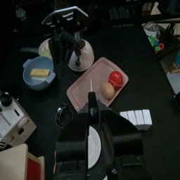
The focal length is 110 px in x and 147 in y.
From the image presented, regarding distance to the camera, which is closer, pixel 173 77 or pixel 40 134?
pixel 40 134

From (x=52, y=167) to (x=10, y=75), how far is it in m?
0.38

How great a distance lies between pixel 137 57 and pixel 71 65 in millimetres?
308

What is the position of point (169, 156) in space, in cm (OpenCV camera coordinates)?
(23.7, 14.7, 32.5)

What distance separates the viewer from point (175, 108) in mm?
393

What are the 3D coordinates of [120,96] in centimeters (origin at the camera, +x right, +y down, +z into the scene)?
(11.6, 1.7, 42.4)

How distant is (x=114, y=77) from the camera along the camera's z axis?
1.349 feet

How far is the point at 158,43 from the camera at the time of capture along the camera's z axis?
0.94 metres

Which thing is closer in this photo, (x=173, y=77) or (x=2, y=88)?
(x=2, y=88)

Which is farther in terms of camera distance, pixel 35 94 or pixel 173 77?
pixel 173 77

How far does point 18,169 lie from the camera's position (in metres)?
0.22

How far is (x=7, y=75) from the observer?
1.641 feet

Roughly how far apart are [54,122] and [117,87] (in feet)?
0.81

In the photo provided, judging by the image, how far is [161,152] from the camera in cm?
33.1

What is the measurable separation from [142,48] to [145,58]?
58 millimetres

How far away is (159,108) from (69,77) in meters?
0.36

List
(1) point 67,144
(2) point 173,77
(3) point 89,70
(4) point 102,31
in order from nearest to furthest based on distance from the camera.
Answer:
(1) point 67,144 → (3) point 89,70 → (4) point 102,31 → (2) point 173,77

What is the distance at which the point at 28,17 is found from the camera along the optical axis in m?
0.73

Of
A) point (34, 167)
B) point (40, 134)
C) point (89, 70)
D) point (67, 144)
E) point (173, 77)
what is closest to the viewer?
point (67, 144)

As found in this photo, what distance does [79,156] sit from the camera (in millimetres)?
70

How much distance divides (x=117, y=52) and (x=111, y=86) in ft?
0.65

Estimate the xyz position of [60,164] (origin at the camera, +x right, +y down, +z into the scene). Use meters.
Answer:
(-0.019, 0.035, 0.070)

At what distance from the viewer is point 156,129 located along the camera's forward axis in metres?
0.36
